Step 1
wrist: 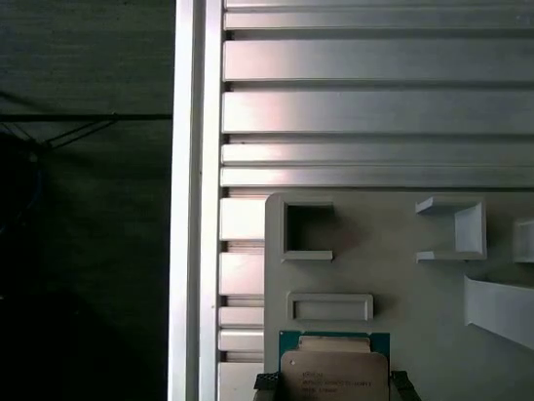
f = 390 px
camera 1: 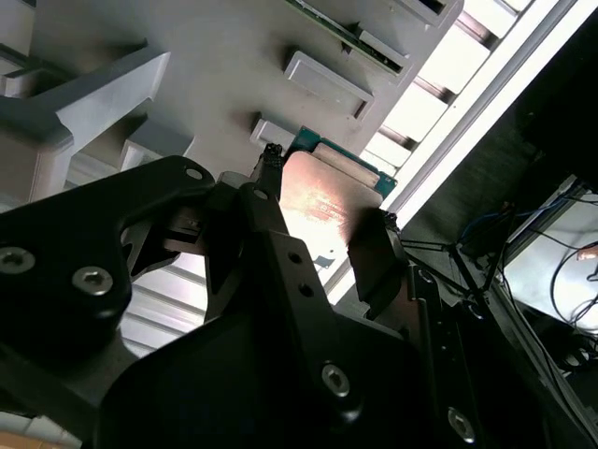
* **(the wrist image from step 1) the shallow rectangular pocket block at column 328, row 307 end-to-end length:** 58 millimetres
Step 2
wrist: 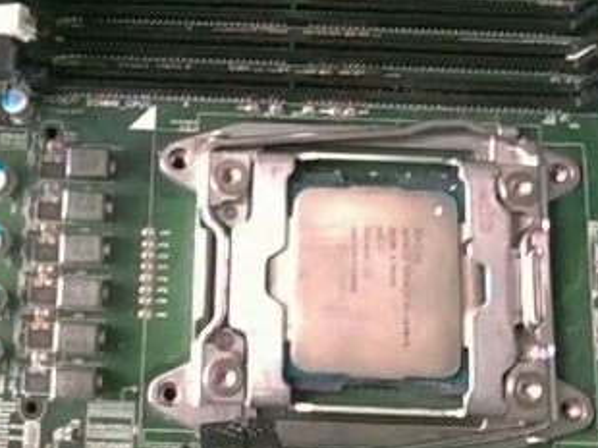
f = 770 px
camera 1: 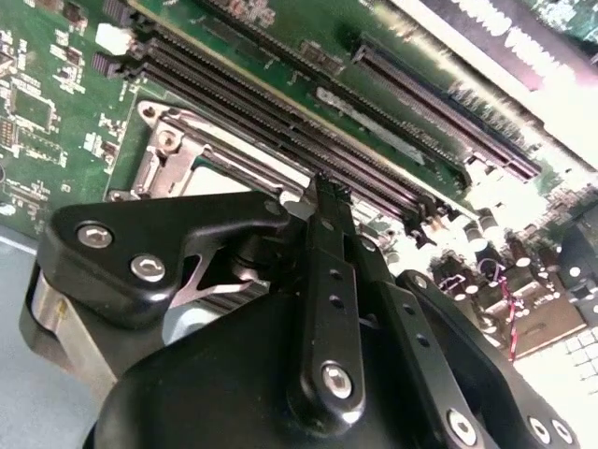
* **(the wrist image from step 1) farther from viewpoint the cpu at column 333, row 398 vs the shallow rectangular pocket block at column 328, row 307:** the shallow rectangular pocket block
